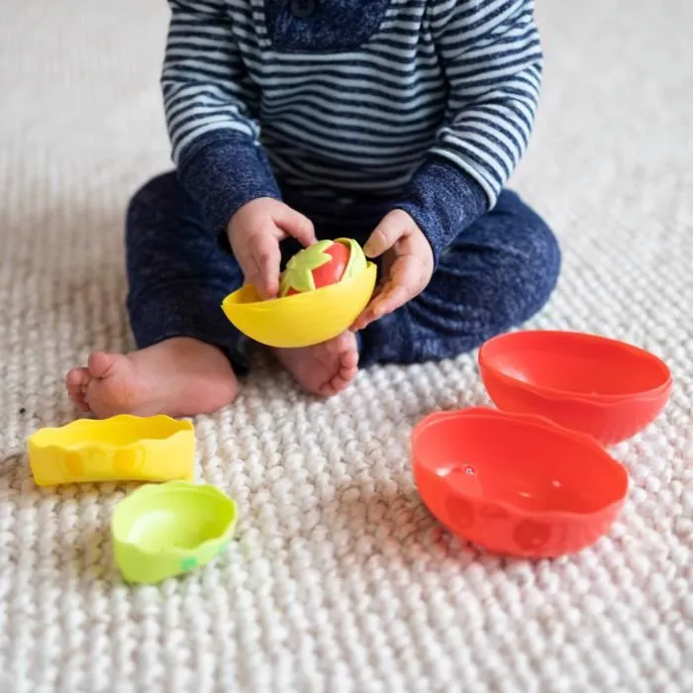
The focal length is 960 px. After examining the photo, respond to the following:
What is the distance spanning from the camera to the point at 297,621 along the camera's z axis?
1.74 ft

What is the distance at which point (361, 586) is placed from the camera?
0.55 meters

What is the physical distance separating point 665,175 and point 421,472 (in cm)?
72

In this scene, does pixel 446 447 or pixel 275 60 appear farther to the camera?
pixel 275 60

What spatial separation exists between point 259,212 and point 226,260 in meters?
0.13

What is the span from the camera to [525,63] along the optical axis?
0.78m

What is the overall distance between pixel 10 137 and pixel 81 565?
32.0 inches

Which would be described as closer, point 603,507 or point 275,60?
point 603,507

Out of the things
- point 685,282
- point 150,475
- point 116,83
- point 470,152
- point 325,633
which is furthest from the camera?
point 116,83

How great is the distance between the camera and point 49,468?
0.62 metres

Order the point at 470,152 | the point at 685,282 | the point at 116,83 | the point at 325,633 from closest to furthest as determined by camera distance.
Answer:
the point at 325,633 < the point at 470,152 < the point at 685,282 < the point at 116,83

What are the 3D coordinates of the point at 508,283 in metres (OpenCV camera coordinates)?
(0.14, -0.05, 0.81)

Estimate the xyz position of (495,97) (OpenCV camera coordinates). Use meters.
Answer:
(0.12, -0.20, 0.77)

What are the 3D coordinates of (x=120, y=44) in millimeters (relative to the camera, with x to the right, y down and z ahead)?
(-368, -492, 1565)

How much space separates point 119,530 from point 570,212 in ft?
2.26

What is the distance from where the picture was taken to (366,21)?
0.76m

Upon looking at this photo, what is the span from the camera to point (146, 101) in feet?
4.46

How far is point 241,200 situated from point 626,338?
0.35 metres

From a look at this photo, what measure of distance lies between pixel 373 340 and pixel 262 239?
0.45 ft

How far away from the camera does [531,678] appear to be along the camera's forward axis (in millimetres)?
497

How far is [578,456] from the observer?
61 centimetres

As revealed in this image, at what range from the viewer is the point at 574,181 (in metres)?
1.15

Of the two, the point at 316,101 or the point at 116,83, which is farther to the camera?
the point at 116,83
